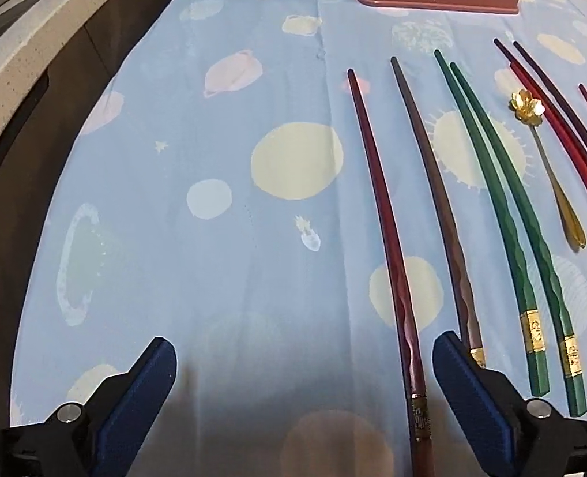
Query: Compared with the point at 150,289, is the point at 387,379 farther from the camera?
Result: No
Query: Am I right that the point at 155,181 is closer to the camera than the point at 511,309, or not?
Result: No
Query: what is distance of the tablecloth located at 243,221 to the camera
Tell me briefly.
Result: In this image, the depth of the tablecloth located at 243,221 is roughly 6.8 inches.
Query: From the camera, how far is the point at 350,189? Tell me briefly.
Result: The point at 350,189 lies at roughly 6.9 inches from the camera.
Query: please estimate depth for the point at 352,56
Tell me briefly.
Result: The point at 352,56 appears at a camera distance of 9.1 inches.
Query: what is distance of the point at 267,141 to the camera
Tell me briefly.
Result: From the lens, the point at 267,141 is about 7.8 inches away.
